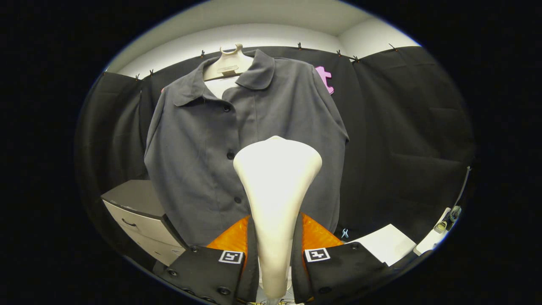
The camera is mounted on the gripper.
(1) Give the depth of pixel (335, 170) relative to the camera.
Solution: Roughly 242 millimetres
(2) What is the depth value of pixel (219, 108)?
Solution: Roughly 232 millimetres
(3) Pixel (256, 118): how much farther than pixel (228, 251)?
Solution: Roughly 180 millimetres
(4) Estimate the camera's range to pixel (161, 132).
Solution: Roughly 230 millimetres
